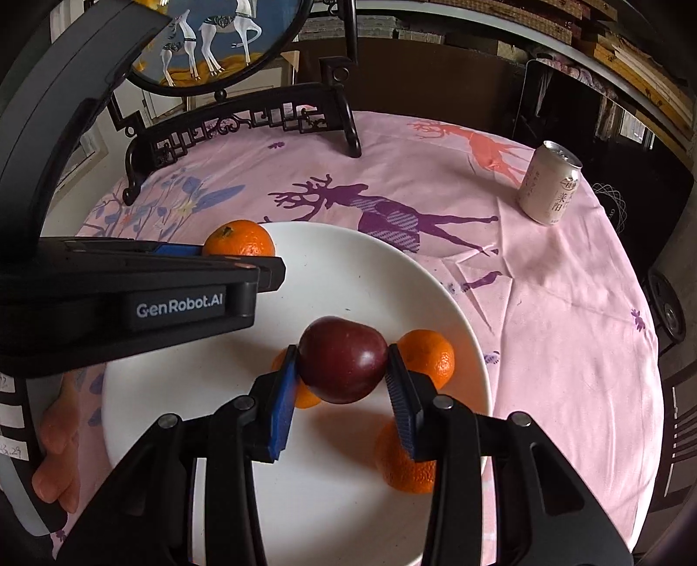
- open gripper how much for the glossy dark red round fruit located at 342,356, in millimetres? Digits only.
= 36
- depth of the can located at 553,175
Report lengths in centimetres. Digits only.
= 20.2
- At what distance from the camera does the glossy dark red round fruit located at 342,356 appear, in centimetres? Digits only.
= 9.9
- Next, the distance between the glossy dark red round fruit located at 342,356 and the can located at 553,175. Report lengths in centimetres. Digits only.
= 28.1
